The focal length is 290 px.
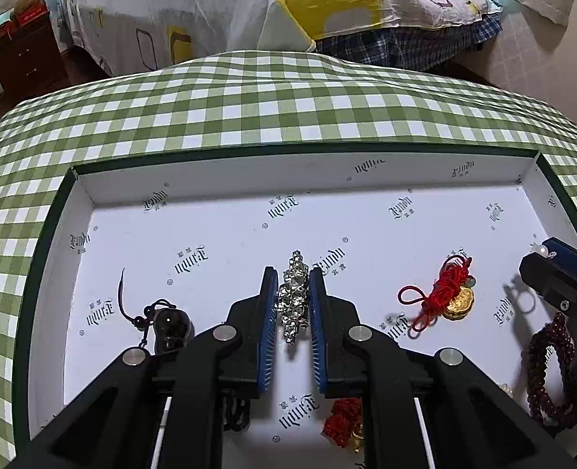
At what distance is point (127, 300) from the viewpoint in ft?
0.433

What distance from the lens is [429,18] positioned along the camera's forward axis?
0.481 meters

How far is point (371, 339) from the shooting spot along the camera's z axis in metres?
0.074

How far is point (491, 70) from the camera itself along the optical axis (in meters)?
1.098

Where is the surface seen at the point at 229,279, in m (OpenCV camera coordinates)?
(-0.029, 0.022, 0.142)

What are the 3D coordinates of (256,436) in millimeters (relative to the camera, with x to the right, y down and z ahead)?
(-14, 87, 104)

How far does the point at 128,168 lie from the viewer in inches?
5.61

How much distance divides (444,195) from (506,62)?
1.560 m

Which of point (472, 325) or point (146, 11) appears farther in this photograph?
point (146, 11)

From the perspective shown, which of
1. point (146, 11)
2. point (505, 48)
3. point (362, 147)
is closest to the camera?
point (362, 147)

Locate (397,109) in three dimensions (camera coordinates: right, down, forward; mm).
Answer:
(88, -98, 208)

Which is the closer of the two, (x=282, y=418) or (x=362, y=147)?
(x=282, y=418)

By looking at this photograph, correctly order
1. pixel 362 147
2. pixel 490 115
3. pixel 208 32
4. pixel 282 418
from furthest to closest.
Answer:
pixel 208 32 → pixel 490 115 → pixel 362 147 → pixel 282 418

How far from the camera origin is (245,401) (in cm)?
11.0

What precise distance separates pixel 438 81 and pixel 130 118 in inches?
13.87

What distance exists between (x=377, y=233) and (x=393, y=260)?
0.018m

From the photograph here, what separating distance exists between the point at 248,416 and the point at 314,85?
9.31 inches

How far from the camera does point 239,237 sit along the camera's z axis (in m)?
0.154

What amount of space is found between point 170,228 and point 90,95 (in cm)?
20.0

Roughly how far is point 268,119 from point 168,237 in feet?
0.377

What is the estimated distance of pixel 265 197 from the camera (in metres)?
0.168

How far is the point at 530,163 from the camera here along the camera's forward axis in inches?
6.61

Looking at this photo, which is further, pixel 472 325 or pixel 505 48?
pixel 505 48
